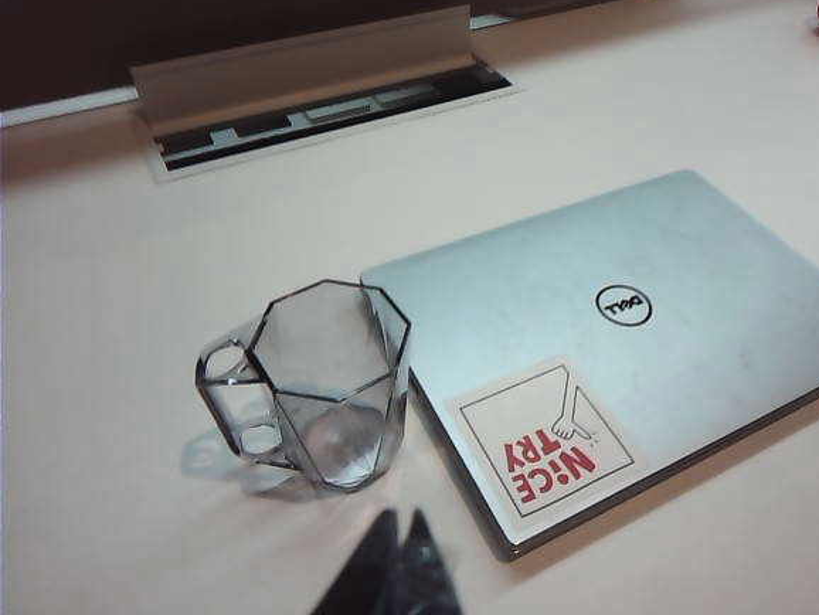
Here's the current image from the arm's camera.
The laptop at (x=602, y=339) sits 17.3 in from the camera.
The small round logo at (x=625, y=306) has a width of 1.5 in.
From where the picture was taken, the small round logo at (x=625, y=306) is about 18.2 in away.
Looking through the camera, the cup at (x=326, y=353) is about 14.9 in away.
